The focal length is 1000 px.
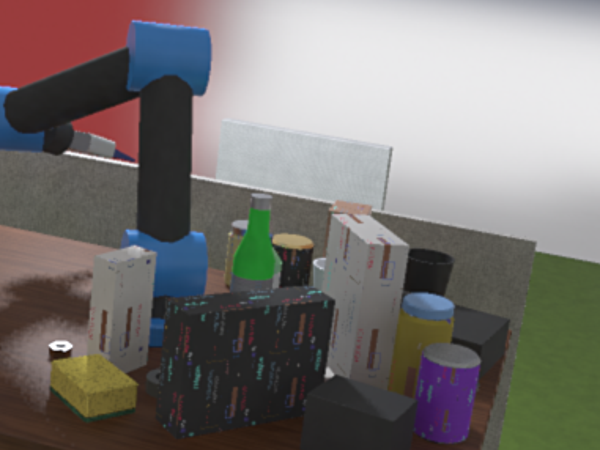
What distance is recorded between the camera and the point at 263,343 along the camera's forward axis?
1.206m

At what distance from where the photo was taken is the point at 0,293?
1.579m

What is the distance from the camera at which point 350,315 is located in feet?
4.389

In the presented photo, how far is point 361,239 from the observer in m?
1.310

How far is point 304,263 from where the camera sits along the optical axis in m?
1.650

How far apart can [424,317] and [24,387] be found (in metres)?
0.511

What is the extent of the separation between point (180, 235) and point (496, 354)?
1.693 feet

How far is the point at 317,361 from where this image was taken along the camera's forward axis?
1.260 metres

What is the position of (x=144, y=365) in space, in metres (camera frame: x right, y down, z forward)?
(-0.211, 0.192, 1.372)

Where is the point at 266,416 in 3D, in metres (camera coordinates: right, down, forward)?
(-0.041, 0.237, 1.241)

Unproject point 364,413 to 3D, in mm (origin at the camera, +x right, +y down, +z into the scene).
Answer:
(74, 215, 1133)

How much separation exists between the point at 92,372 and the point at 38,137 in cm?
52.9

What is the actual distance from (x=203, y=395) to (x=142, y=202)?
0.377 m

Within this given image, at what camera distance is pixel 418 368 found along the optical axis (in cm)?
129.7

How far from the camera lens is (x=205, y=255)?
144.4 cm

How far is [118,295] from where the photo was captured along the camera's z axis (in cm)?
129.0
